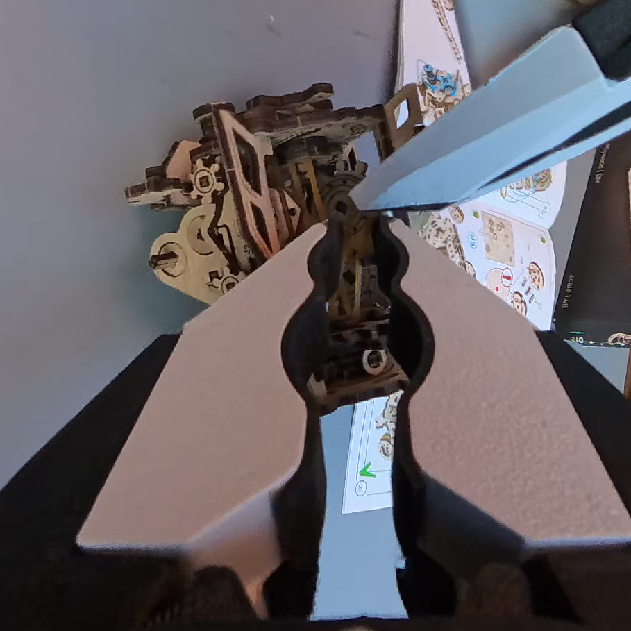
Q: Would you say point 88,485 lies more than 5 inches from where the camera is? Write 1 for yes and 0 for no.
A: 0
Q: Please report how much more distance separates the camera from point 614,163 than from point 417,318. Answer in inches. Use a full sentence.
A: Point 614,163 is more remote from the camera than point 417,318 by 9.8 inches.
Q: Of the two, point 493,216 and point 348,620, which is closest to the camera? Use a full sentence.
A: Measured from the camera, the closer of point 493,216 and point 348,620 is point 348,620.
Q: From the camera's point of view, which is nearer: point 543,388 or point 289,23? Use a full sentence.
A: Comparing point 543,388 with point 289,23, the nearer to the camera is point 543,388.
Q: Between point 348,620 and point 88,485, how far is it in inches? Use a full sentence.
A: Point 348,620 lies at a distance from point 88,485 of about 1.5 inches.
